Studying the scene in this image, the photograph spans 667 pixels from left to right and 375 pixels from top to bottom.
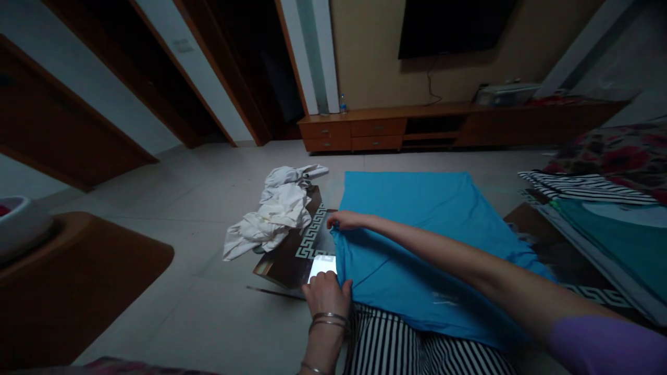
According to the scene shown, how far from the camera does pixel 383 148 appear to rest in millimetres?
1785

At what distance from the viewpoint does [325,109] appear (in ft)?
5.731

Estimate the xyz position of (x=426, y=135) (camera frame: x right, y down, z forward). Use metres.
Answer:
(0.874, -0.742, 1.567)

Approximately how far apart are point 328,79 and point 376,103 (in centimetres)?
53.5

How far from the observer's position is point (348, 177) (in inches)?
28.28

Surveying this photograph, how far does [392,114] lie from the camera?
164.2 cm

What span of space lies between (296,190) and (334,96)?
5.492ft

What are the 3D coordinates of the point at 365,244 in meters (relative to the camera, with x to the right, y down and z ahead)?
(0.079, 0.185, 0.442)

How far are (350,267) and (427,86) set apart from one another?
2087mm

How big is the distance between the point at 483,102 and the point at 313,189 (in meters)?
1.717

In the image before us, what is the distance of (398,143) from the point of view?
1709 millimetres

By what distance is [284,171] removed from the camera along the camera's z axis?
645mm

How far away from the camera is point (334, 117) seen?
1796mm

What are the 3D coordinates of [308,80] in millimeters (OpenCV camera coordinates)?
(-265, -1427, 1549)

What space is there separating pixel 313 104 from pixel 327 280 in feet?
6.748

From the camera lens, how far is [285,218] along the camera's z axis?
0.480m

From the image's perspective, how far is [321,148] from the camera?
185.8 cm

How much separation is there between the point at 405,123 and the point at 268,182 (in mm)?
1514
